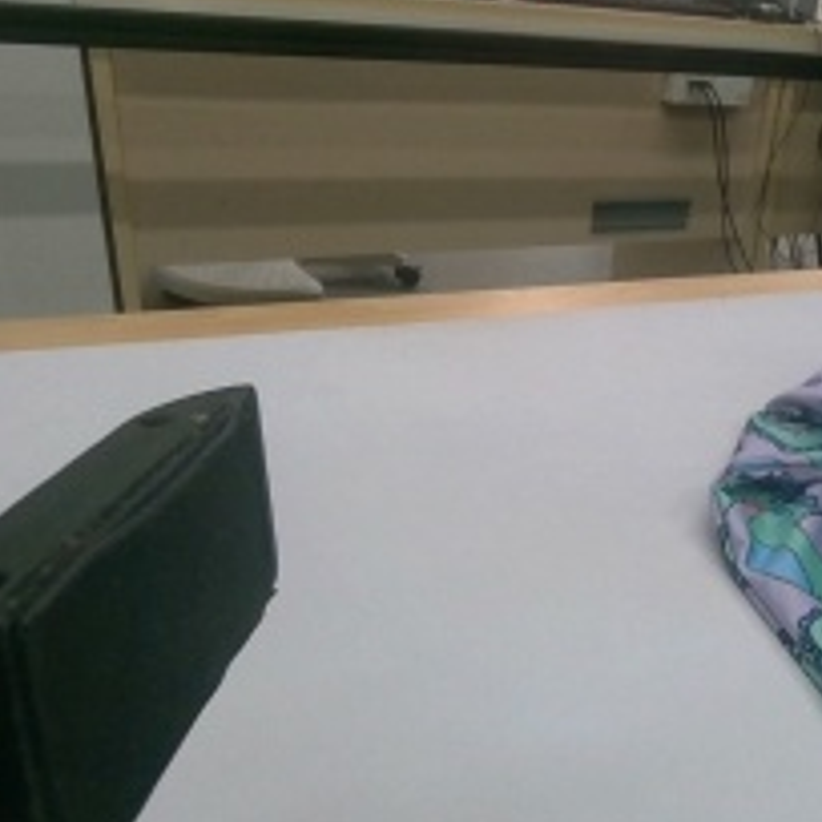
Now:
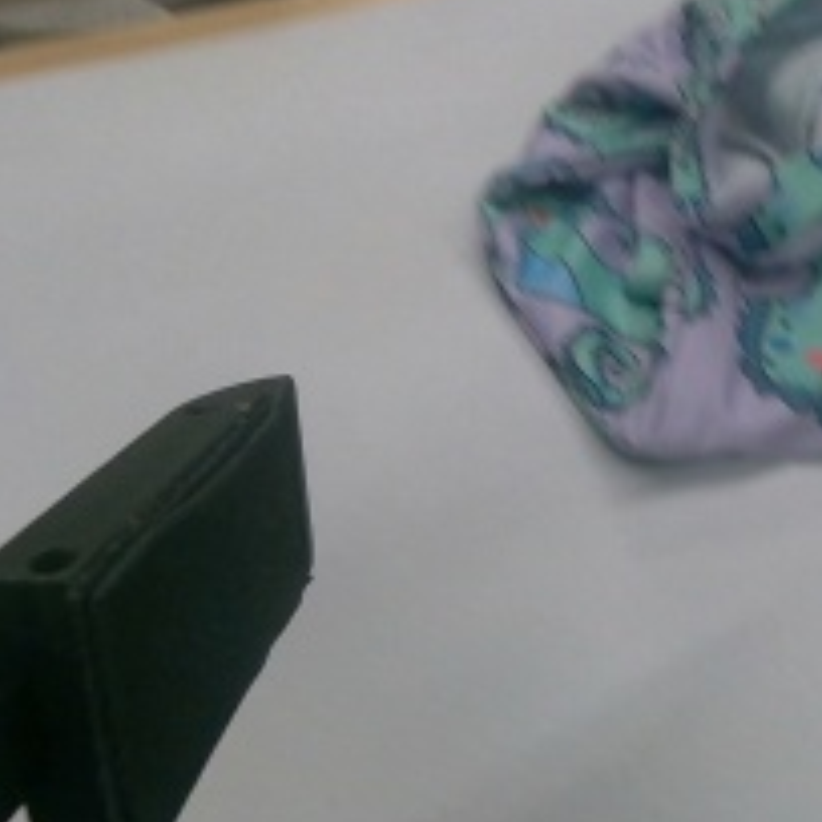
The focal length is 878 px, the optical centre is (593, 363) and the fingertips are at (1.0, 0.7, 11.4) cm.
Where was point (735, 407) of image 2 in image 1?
out of view
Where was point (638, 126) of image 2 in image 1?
out of view
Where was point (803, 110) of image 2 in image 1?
out of view
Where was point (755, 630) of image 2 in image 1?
out of view
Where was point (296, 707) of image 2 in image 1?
out of view
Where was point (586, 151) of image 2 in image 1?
[797, 457]
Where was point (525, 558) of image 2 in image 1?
[787, 816]
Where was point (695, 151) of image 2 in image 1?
out of view
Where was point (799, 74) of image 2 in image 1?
out of view
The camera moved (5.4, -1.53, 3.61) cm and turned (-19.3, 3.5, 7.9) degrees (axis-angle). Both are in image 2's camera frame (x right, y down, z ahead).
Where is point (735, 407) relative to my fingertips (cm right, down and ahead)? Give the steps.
Same point in image 1: out of view, so can't triangulate
Depth by eye ≈ 21.3 cm
Right of the camera = (x - centre x) × depth / focal length = (735 - 593) × 21.3 / 878 = 3.4 cm
Down from the camera = (y - centre y) × depth / focal length = (407 - 363) × 21.3 / 878 = 1.1 cm
From the fingertips = (right, down, depth) - fingertips = (3.4, 1.1, 21.3) - (1.0, 0.7, 11.4) = (2.4, 0.4, 9.9) cm
Between the fingers? no
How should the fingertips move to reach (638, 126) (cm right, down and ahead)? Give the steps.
Same point in image 1: out of view, so can't triangulate
Depth by eye ≈ 30.1 cm
Right of the camera = (x - centre x) × depth / focal length = (638 - 593) × 30.1 / 878 = 1.5 cm
Down from the camera = (y - centre y) × depth / focal length = (126 - 363) × 30.1 / 878 = -8.1 cm
From the fingertips = (right, down, depth) - fingertips = (1.5, -8.1, 30.1) - (1.0, 0.7, 11.4) = (0.5, -8.8, 18.7) cm
Between the fingers? no
